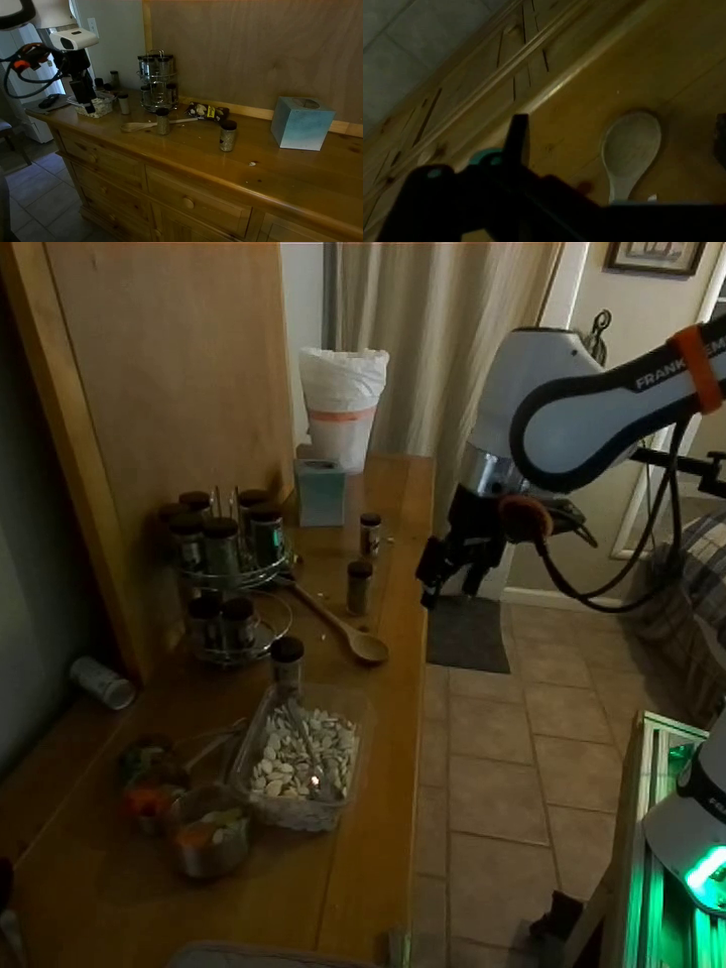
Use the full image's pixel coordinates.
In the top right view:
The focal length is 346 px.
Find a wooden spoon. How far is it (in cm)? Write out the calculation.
Location: (630, 143)
Edges: (608, 181), (650, 112)
Size in pixels = √((650 − 608)² + (181 − 112)²) = 81 px
Real size ≈ 7.8 cm
Depth = focal length × real size / size in pixels = 346 × 7.8 / 81 = 33.3 cm
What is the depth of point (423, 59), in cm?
111.8
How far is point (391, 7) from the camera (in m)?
1.031
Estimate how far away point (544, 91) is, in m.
0.299
